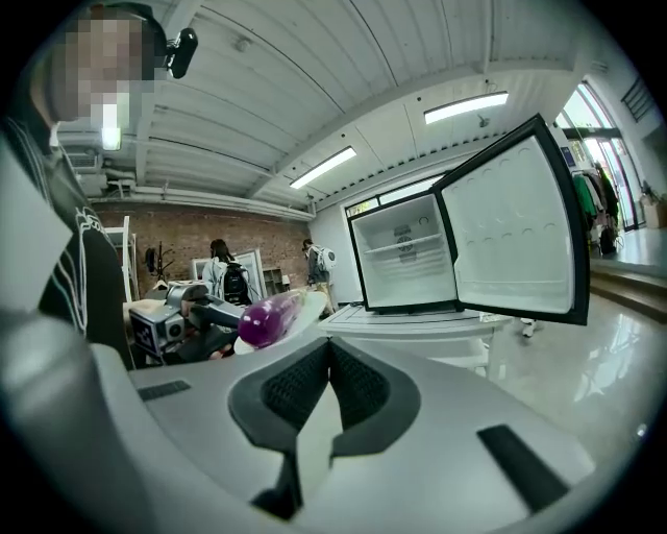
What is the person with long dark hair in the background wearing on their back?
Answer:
A black backpack is on that person's back.
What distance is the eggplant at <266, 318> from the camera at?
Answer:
0.15 m.
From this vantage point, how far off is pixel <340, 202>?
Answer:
3.87 m.
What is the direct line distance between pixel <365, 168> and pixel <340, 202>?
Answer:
1.12 m.
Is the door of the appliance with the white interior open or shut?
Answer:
Wide open
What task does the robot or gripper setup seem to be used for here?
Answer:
It seems to be a kitchen-style task of moving a purple vegetable, perhaps into the small refrigerator.
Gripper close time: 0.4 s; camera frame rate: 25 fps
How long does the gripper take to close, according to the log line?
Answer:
The gripper takes 0.4 s to close.
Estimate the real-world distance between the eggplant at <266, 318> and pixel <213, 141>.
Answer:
2.52 m.
